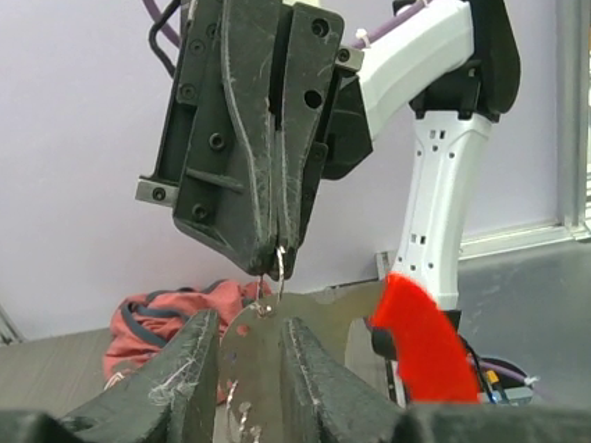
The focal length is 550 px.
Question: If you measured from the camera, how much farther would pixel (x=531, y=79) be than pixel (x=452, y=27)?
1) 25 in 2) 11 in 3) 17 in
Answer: 2) 11 in

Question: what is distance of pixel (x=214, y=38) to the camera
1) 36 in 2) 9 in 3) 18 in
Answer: 2) 9 in

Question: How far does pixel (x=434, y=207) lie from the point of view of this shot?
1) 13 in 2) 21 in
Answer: 2) 21 in

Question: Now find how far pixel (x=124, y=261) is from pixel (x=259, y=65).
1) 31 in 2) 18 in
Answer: 1) 31 in

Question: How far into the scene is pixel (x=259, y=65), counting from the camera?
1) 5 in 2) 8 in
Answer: 2) 8 in

